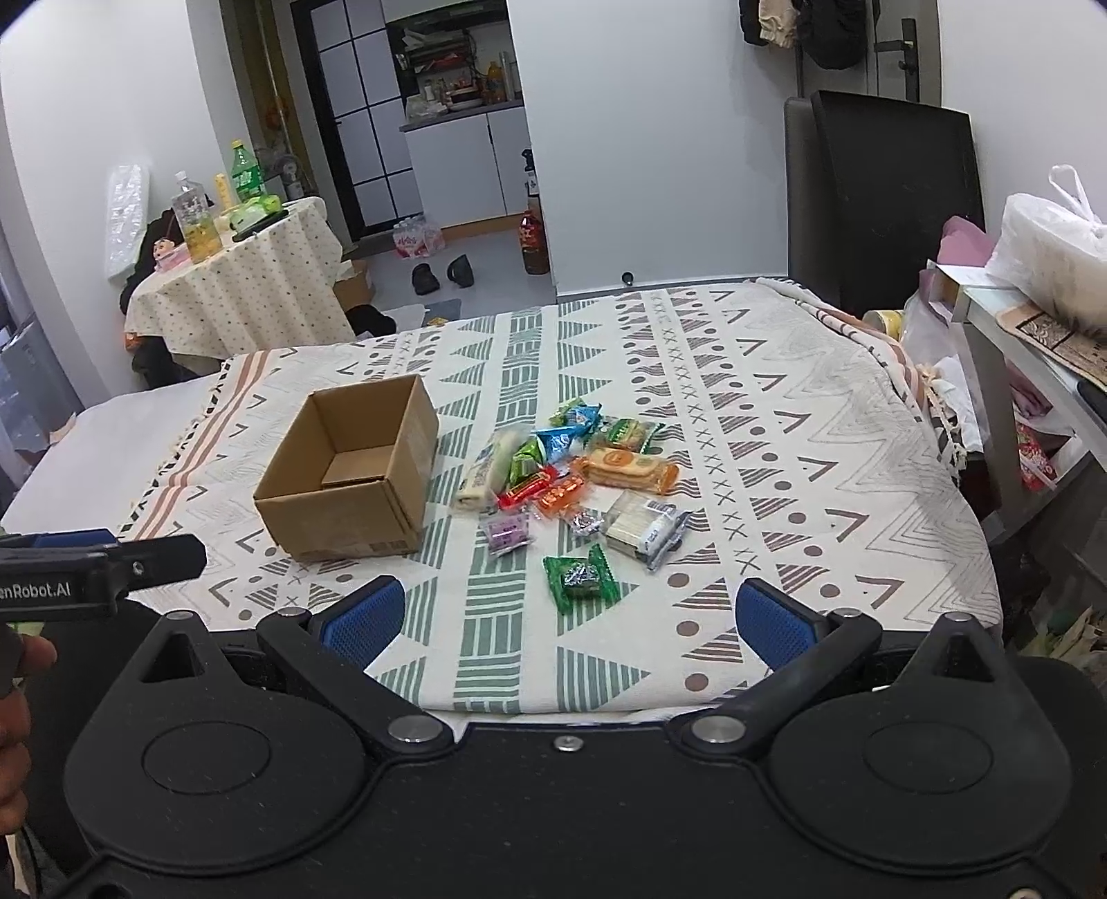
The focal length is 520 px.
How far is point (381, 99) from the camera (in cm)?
253.5
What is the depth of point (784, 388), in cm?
58.3
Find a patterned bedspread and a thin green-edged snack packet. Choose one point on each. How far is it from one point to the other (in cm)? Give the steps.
Patterned bedspread: at (816, 485), depth ~ 46.1 cm
Thin green-edged snack packet: at (574, 579), depth ~ 40.6 cm
Offset in the image plane ~ 24.7 cm
Depth offset = 46.1 - 40.6 = 5.5 cm
Distance = sqrt(offset in the image plane**2 + depth offset**2) = sqrt(24.7**2 + 5.5**2) = 25.3 cm
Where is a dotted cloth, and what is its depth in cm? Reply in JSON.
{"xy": [263, 292], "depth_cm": 96.5}
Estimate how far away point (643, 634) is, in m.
0.381
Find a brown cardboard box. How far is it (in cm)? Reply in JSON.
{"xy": [371, 507], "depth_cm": 43.2}
